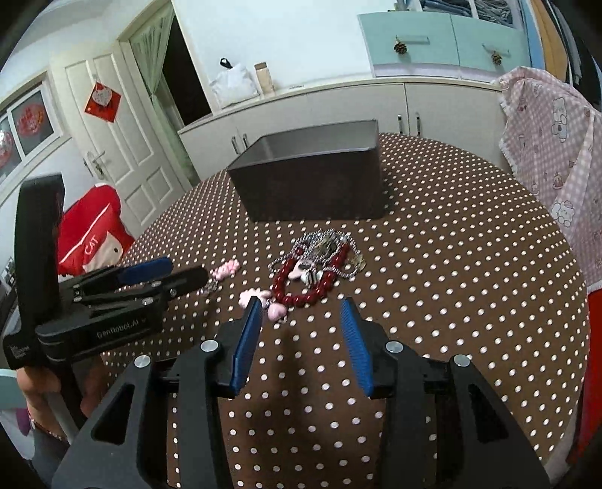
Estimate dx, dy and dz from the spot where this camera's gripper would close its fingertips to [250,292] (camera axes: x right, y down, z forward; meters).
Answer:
(-0.037, -0.003, 0.040)

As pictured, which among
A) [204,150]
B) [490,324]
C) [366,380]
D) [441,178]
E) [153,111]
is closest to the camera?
[366,380]

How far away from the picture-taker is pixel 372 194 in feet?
0.60

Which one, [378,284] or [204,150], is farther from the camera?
[204,150]

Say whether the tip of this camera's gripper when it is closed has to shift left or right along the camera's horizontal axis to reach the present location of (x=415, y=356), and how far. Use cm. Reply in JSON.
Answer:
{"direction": "right", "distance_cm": 3.8}

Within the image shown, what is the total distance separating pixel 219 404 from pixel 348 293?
11.3 centimetres

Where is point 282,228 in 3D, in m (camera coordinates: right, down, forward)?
(-0.016, -0.018, 0.226)

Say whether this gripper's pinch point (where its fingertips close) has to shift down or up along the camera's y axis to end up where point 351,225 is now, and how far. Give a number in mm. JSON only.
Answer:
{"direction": "up", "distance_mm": 55}

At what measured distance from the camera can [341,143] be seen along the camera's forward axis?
244 mm

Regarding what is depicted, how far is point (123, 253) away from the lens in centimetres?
77.5

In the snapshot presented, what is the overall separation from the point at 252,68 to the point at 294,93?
2.079 feet

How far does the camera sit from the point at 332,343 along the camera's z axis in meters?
0.13

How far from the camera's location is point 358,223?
202mm

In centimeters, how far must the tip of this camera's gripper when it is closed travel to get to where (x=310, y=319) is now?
2.3

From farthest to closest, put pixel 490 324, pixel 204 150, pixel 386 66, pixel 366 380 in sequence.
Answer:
pixel 204 150 > pixel 386 66 > pixel 490 324 > pixel 366 380

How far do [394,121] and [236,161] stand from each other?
2.475 feet

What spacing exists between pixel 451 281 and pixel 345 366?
3.57 inches

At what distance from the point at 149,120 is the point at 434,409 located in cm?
245.8

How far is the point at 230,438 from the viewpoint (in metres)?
0.10

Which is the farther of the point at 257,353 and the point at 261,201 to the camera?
the point at 261,201

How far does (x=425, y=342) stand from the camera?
113 millimetres

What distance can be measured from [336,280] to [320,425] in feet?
0.33

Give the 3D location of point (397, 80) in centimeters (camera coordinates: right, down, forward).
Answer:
(34.5, -58.3, 61.2)

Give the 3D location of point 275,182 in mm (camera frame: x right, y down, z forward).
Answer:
(-22, -58, 203)

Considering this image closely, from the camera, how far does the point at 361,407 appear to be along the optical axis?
0.10 metres

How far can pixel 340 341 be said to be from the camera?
0.13 meters

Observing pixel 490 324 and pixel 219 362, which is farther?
pixel 490 324
